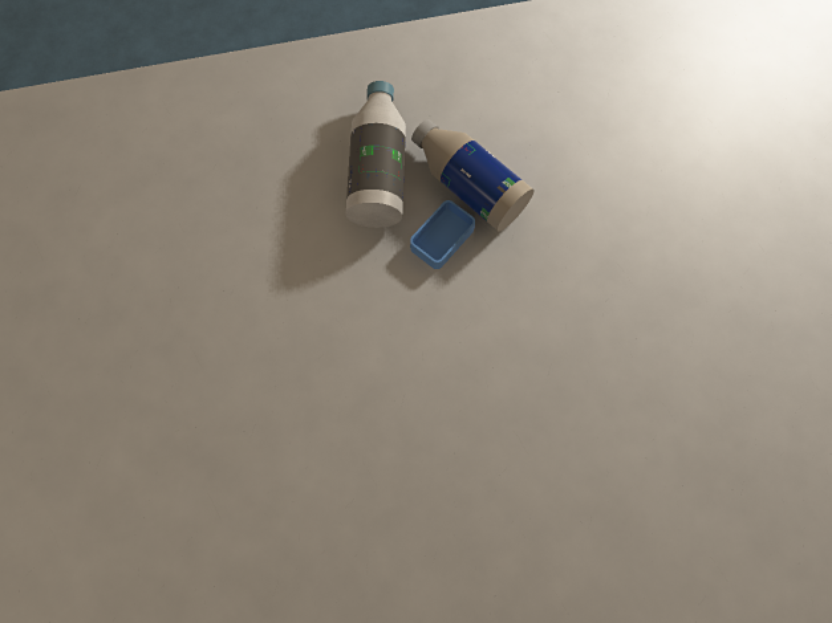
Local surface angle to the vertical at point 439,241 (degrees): 90
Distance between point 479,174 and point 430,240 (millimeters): 90
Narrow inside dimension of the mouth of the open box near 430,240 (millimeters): 38
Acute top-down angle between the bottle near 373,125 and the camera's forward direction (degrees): 0
